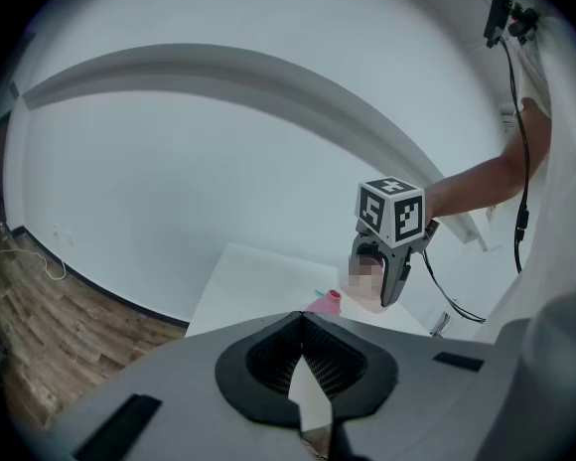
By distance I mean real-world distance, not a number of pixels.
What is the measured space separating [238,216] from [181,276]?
0.47 meters

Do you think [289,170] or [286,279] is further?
[289,170]

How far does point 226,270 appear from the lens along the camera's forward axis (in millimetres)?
449

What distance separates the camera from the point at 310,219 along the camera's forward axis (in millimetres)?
702

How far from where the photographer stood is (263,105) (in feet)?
1.75

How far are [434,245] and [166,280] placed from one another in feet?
6.23

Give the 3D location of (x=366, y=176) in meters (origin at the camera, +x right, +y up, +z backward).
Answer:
(0.391, 0.278, -0.675)

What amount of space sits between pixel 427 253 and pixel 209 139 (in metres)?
1.60

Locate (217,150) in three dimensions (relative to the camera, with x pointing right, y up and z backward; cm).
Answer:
(-29.4, 33.4, -56.7)

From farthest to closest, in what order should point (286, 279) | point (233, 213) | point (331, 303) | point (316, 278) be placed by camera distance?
1. point (233, 213)
2. point (316, 278)
3. point (286, 279)
4. point (331, 303)

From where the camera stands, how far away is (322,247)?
0.76 meters

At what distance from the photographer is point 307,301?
0.43m

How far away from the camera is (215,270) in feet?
1.41

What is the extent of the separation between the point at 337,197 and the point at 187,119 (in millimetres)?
763

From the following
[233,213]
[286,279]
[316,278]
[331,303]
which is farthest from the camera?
[233,213]

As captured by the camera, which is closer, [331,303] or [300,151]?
[331,303]

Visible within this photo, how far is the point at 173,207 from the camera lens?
0.60 metres

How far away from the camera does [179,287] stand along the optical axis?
72.0 centimetres

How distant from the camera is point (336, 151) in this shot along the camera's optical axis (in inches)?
24.60

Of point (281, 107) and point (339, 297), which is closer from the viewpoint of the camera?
point (339, 297)

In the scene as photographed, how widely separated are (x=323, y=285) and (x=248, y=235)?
0.40 metres

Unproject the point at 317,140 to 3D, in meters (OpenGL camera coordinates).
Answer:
(0.123, 0.398, -0.602)

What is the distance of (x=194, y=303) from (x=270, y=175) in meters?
0.83
